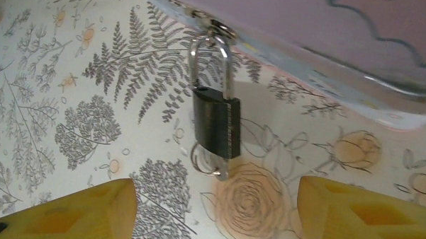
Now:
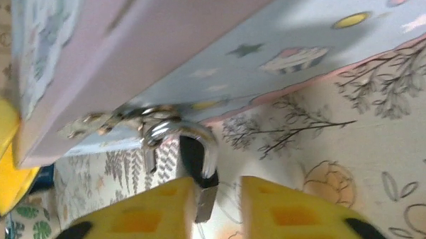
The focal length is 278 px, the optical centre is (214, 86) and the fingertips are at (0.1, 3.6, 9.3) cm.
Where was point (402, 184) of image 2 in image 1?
[417, 159]
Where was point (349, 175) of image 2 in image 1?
[379, 145]
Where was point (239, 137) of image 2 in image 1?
[287, 92]
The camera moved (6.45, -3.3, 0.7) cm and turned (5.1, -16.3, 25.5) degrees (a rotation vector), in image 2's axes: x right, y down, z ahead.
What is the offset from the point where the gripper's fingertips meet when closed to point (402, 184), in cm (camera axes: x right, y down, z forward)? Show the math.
Match in image 1: (417, 159)
Lens distortion: small
With the camera's turn undone = (417, 159) rotated by (-5.1, 16.3, -25.5) degrees = (604, 63)
Shift in x = 604 − 402 = 202 px
Pixels from centre = 604 − 214 = 390 px
Depth = (focal length × move right − pixels from centre × move ahead) ÷ shift = (278 × 6.45 − 390 × 0.7) ÷ 202 = (1793.1 − 273) ÷ 202 = 1520.1 ÷ 202 = 7.5 cm
Right of the camera = (x − centre x) × depth ÷ focal length = (402 − 214) × 7.5 ÷ 278 = 5.1 cm
Down from the camera = (y − centre y) × depth ÷ focal length = (184 − 86) × 7.5 ÷ 278 = 2.6 cm
Offset = (right, down, depth) − fingertips = (5.1, 2.6, 7.5) − (0.1, 3.6, 9.3) = (5.0, -1.0, -1.8) cm
Between the fingers? no
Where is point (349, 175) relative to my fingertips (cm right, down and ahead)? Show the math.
Match in image 1: (379, 145)
Lens distortion: small
With the camera's turn undone = (379, 145) rotated by (-5.1, 16.3, -25.5) degrees = (533, 70)
Shift in x = 533 − 349 = 184 px
Pixels from centre = 533 − 214 = 319 px
Depth = (focal length × move right − pixels from centre × move ahead) ÷ shift = (278 × 6.45 − 319 × 0.7) ÷ 184 = (1793.1 − 223.3) ÷ 184 = 1569.8 ÷ 184 = 8.5 cm
Right of the camera = (x − centre x) × depth ÷ focal length = (349 − 214) × 8.5 ÷ 278 = 4.1 cm
Down from the camera = (y − centre y) × depth ÷ focal length = (175 − 86) × 8.5 ÷ 278 = 2.7 cm
Offset = (right, down, depth) − fingertips = (4.1, 2.7, 8.5) − (0.1, 3.6, 9.3) = (4.0, -0.9, -0.8) cm
Between the fingers? maybe
